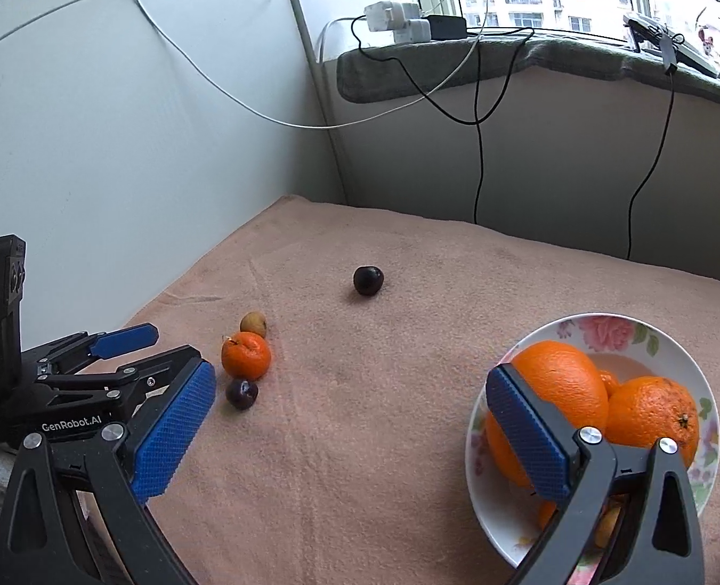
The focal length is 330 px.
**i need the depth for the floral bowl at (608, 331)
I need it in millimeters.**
about 180 millimeters

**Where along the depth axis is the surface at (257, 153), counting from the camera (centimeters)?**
about 42.4 centimeters

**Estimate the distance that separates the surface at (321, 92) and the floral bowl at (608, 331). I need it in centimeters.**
about 52.6 centimeters

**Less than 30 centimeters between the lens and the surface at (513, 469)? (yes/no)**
yes

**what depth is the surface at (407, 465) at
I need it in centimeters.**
about 18.0 centimeters

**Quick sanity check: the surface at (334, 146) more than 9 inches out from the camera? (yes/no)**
yes

